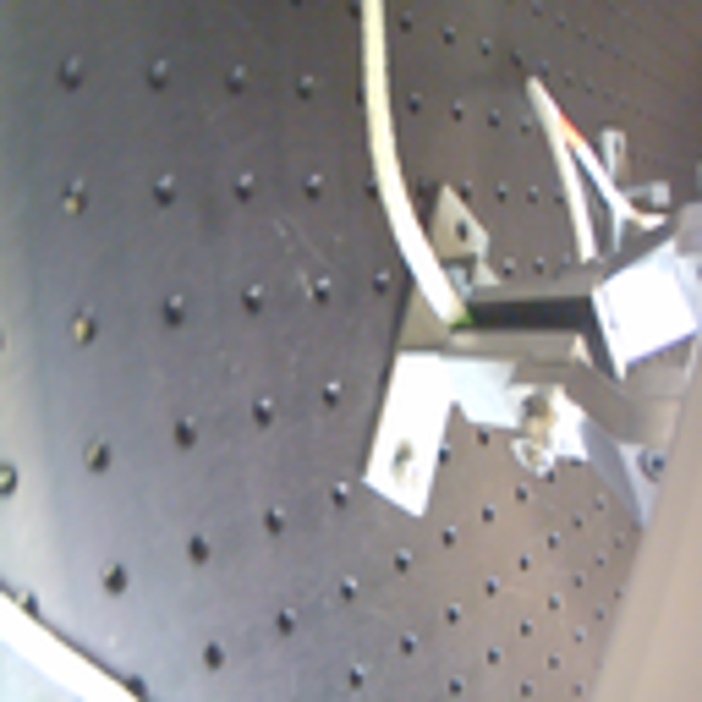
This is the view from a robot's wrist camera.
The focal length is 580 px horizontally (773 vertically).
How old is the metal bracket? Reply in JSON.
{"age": null, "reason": "can't tell from the photo"}
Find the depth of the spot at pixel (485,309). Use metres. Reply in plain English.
The z-distance from the camera to the spot at pixel (485,309) is 0.142m.
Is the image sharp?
No, it looks soft and blurry, with some bright metal overexposed.
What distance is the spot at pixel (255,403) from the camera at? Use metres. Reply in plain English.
From where the picture was taken, the spot at pixel (255,403) is about 0.165m away.
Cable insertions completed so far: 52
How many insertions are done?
52 insertions
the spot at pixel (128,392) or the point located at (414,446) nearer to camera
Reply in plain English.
Between the point located at (414,446) and the spot at pixel (128,392), the nearer to the camera turns out to be the spot at pixel (128,392).
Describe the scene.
A dark metal surface covered in a regular grid of holes fills most of the view. On the right is a silver metal assembly with brackets and a dark block, and a pale cable runs down to it from the top. More thin wires and small metal parts sit behind the assembly.
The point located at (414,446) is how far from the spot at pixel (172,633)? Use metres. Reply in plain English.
Going straight from the spot at pixel (172,633) to the point located at (414,446) covers 0.094m.
